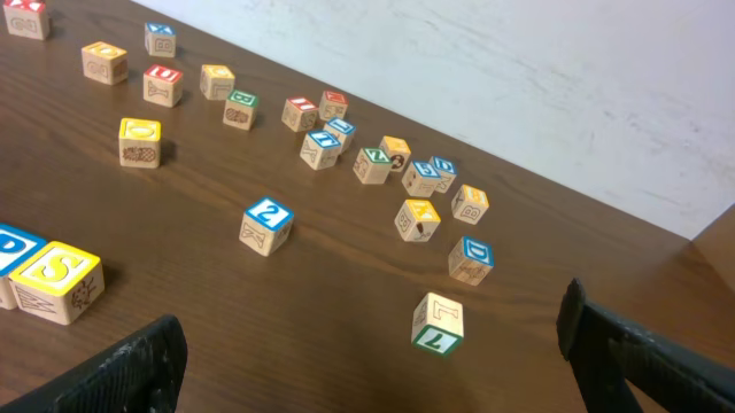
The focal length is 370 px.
<question>Is the yellow block at (52, 271) sitting left or right of the fingertips?</question>
<answer>left</answer>
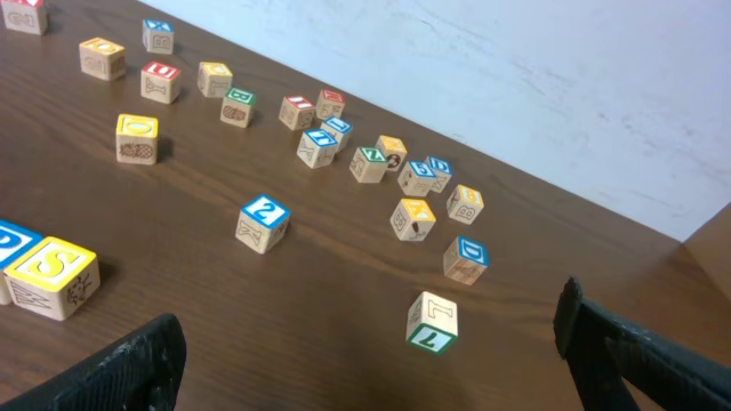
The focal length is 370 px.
<question>Is the pale block at (263, 223) sitting left or right of the fingertips?</question>
<answer>left</answer>
